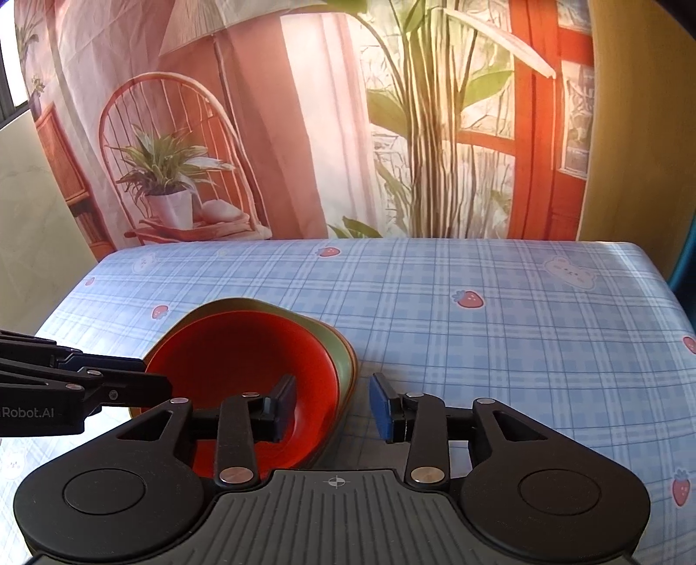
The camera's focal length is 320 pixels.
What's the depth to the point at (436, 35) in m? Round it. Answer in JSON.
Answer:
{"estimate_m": 0.26}
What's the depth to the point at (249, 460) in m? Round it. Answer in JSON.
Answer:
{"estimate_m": 0.06}
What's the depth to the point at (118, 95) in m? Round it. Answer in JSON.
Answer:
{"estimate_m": 0.43}
